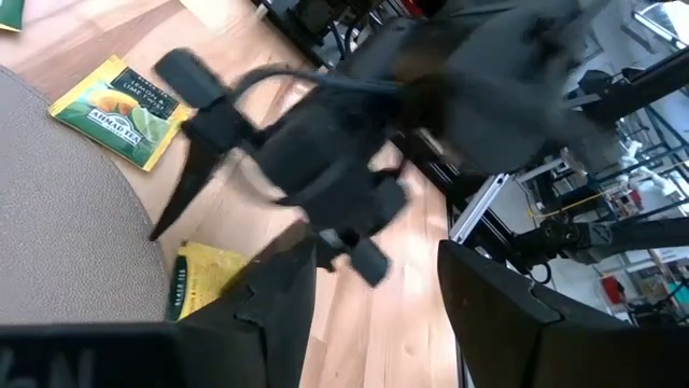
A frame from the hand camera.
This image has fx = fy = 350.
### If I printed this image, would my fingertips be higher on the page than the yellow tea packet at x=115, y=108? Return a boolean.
false

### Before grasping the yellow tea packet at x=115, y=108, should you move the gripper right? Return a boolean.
false

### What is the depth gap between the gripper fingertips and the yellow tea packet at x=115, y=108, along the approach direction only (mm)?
152 mm

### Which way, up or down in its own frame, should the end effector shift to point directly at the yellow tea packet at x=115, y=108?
up

